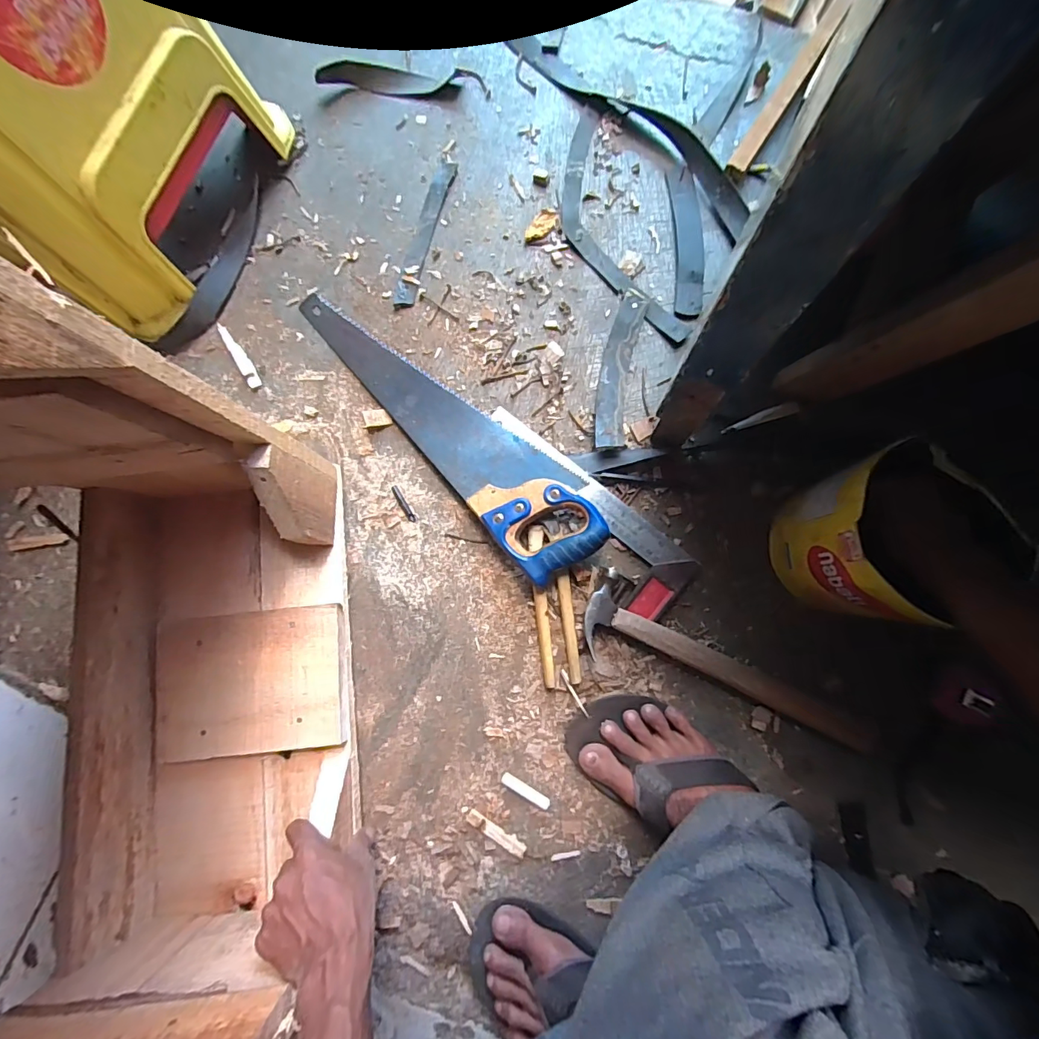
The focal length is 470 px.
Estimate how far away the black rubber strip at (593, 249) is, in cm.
62.0
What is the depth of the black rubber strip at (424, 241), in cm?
63.5
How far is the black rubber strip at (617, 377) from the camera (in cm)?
58.6
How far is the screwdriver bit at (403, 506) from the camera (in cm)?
58.4
